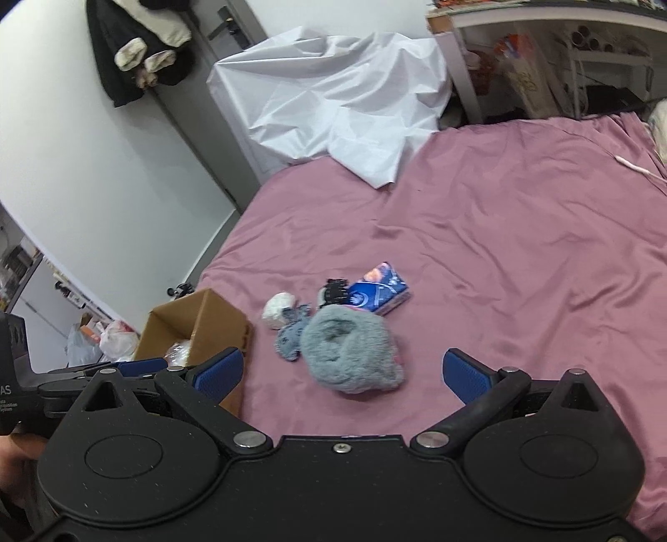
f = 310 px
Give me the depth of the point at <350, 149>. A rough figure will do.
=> 613 millimetres.
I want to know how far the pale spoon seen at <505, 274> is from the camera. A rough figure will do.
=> No pale spoon in this image.
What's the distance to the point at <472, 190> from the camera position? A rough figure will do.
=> 393 millimetres.
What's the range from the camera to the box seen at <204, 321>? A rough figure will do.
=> 350 millimetres.
